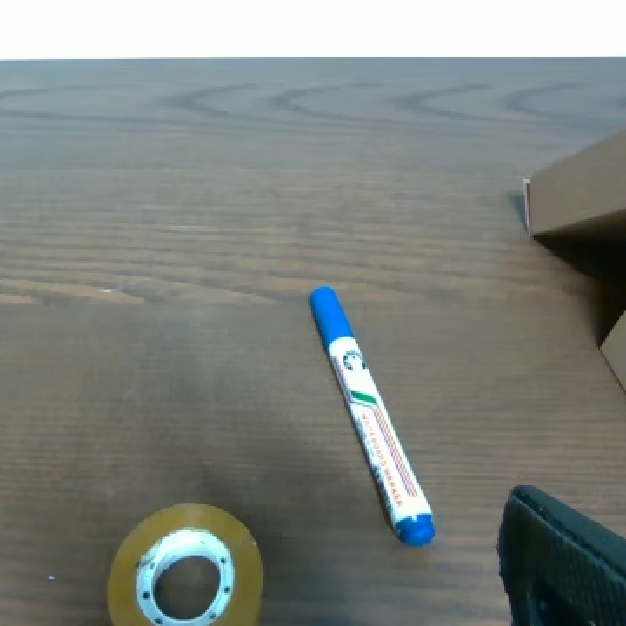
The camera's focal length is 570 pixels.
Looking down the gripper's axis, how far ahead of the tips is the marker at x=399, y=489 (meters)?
0.105
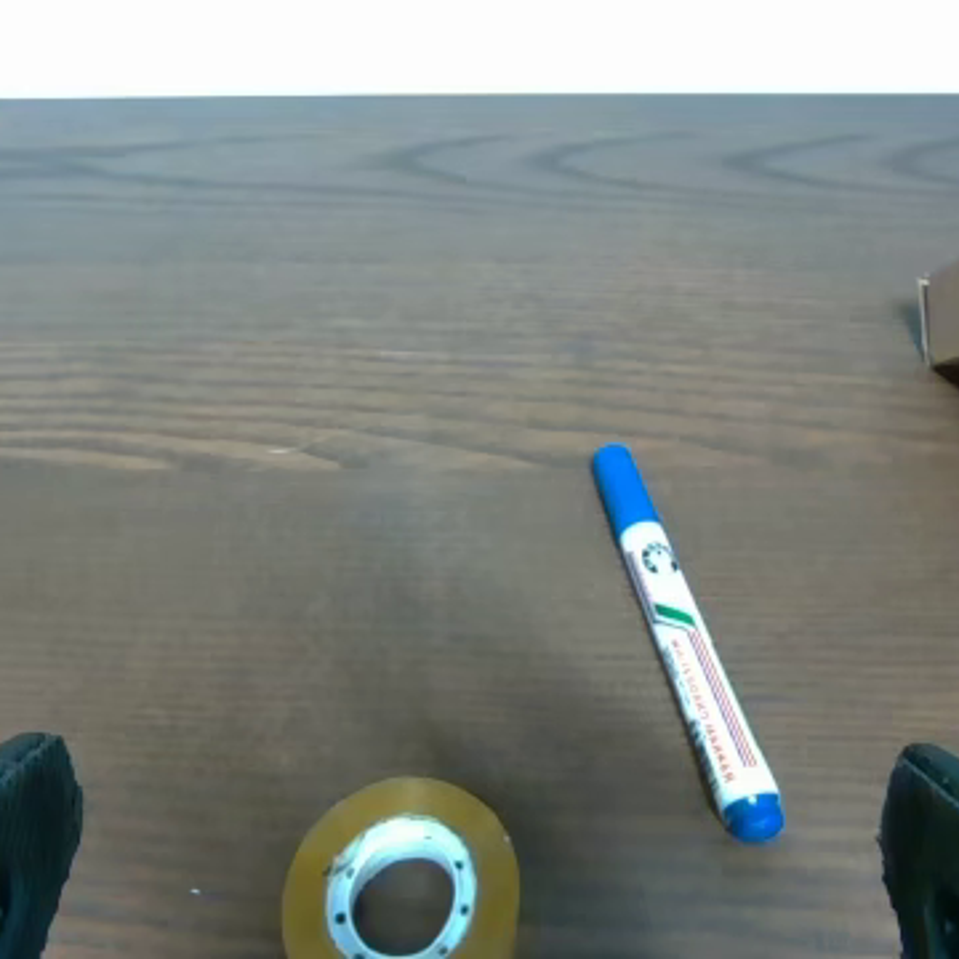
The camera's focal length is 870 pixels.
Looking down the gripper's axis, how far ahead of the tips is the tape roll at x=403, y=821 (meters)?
0.085
